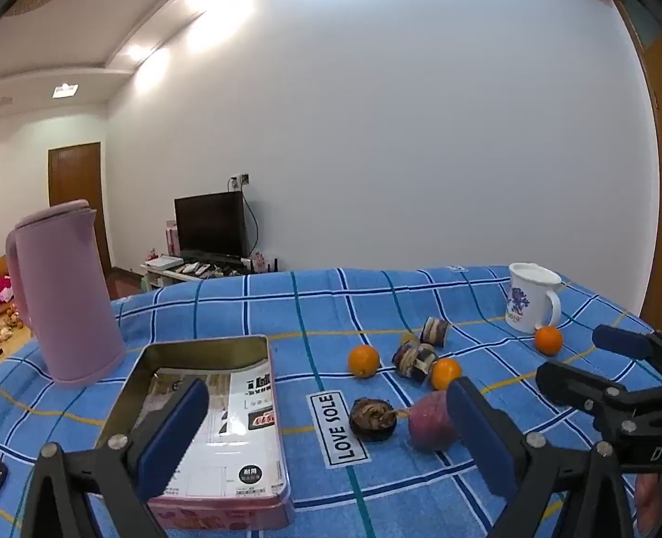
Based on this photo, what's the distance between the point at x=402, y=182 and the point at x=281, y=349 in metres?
1.20 m
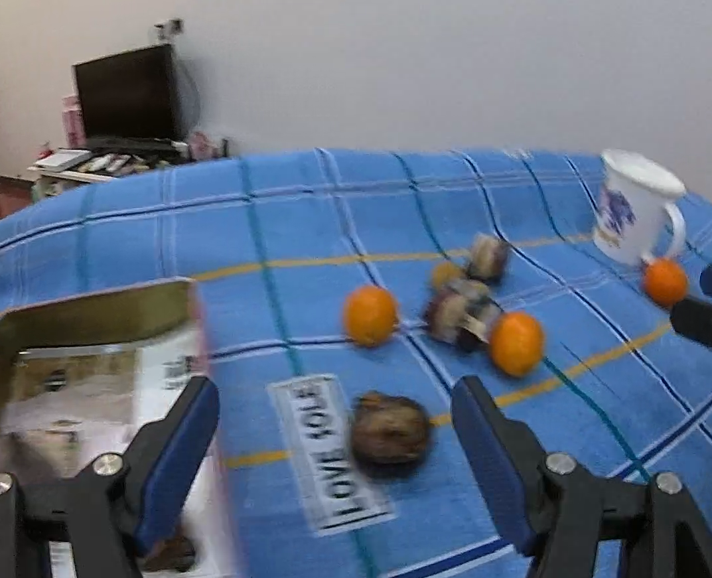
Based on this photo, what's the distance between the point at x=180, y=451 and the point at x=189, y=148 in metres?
1.62 m
